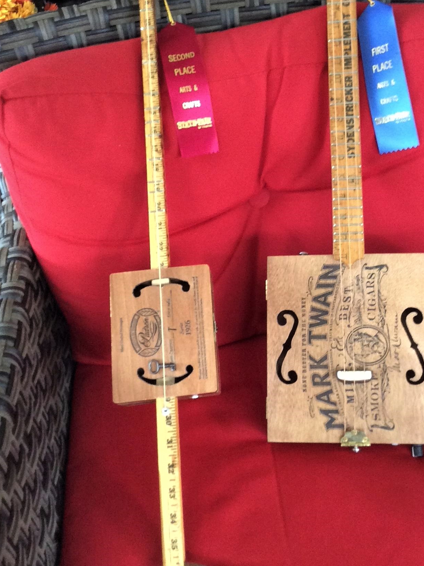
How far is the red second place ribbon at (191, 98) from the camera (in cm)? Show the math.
Endpoints: (174, 23), (201, 155)
Real span ≈ 18.4 cm
Apparent span = √((201 - 174)² + (155 - 23)²) = 135 px
Focal length ≈ 670 px
Distance from the camera = focal length × real span / apparent span = 670 × 18.4 / 135 = 91.3 cm
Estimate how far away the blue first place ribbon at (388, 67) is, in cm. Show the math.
Endpoints: (369, 4), (399, 150)
Real span ≈ 21.3 cm
Apparent span = √((399 - 369)² + (150 - 4)²) = 149 px
Distance from the camera = focal length × real span / apparent span = 670 × 21.3 / 149 = 95.8 cm
